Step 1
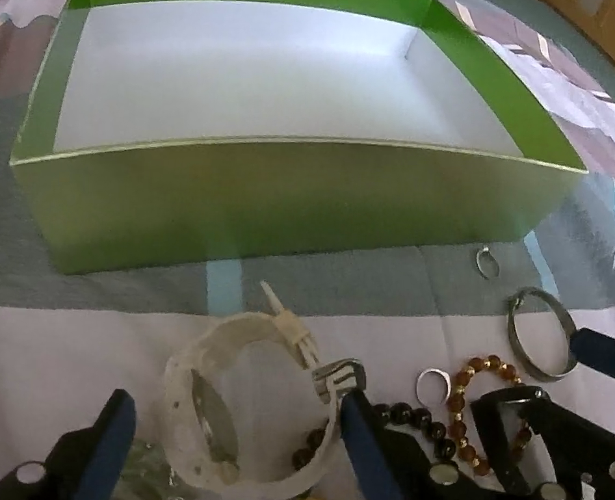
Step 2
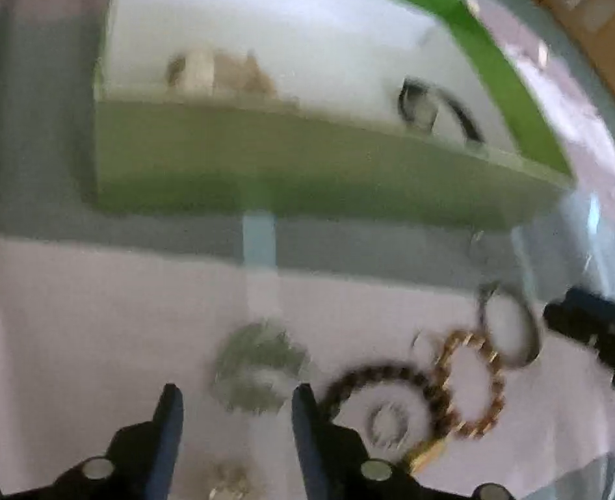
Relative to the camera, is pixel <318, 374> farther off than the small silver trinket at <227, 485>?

yes

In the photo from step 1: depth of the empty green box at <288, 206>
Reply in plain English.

The empty green box at <288, 206> is at a depth of 0.155 m.

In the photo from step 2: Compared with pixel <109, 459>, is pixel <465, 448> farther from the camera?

yes

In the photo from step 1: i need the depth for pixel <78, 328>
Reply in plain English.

Pixel <78, 328> is at a depth of 0.142 m.

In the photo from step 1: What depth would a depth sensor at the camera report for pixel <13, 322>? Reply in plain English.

The depth at pixel <13, 322> is 0.134 m.

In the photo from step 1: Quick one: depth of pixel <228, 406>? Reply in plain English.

The camera sees pixel <228, 406> at a depth of 0.144 m.

